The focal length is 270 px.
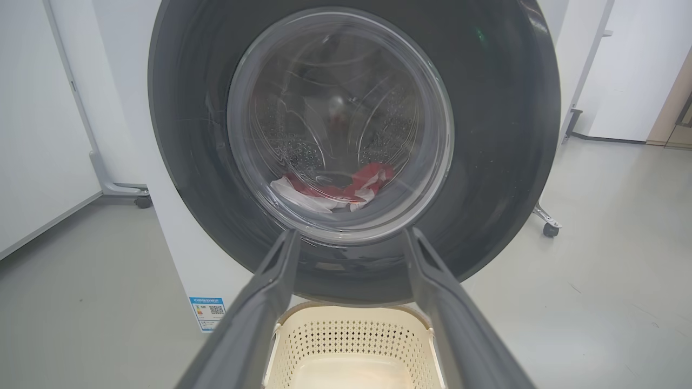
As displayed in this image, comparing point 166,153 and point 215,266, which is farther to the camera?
point 215,266

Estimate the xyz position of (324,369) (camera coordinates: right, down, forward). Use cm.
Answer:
(-4.7, 30.1, 47.2)

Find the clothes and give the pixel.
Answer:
(346,189)

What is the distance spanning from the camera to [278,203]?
392mm

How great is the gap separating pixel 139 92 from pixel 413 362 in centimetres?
52.9

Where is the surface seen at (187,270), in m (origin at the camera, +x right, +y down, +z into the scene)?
(-0.291, 0.118, 0.460)

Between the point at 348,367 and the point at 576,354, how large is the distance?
1.893ft

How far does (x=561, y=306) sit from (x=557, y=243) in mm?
402

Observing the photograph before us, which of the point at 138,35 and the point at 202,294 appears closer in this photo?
the point at 138,35

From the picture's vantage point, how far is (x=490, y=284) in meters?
0.781

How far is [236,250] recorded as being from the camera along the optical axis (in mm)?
376

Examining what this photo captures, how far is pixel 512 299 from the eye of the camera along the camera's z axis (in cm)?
74.7

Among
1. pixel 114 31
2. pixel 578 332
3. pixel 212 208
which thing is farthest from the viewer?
pixel 578 332

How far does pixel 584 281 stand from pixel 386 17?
1.088 metres

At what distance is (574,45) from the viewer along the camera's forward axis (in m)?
0.305

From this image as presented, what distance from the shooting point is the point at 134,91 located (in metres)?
0.293

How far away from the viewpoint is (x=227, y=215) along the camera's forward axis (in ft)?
1.202

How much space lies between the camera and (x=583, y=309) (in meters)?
0.763
